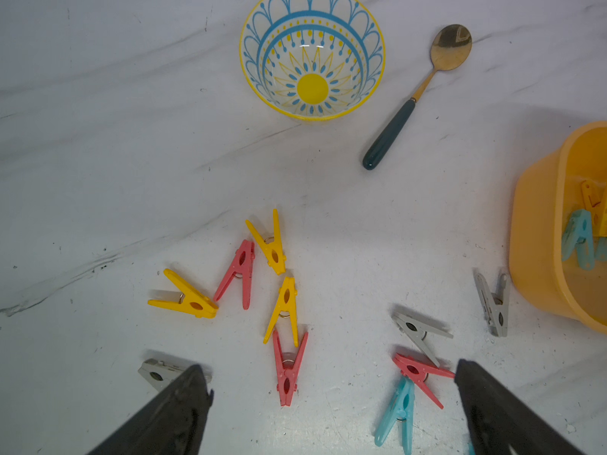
Q: What's the distance from my viewpoint to the surface at (304,150) (inches)? Number only.
A: 10.0
Q: Depth estimate for the surface at (127,260), please. Answer in inches. Number only.
A: 9.3
Q: Tell me how far into the scene the surface at (543,324) sits, measured from the camera. Answer in inches. Number only.
A: 9.1
Q: How distant is the surface at (304,150) from the surface at (329,400) (inches)? Number only.
A: 8.5
Q: the camera and the surface at (258,326) less than 7 inches apart?
A: nope
Q: Give me the depth of the surface at (167,276). Answer in inches. Number only.
A: 8.8
Q: Estimate the camera's range to the surface at (398,58). Answer in inches. Number only.
A: 10.6
Q: Say the depth of the surface at (329,400). Answer in inches. Number only.
A: 8.7
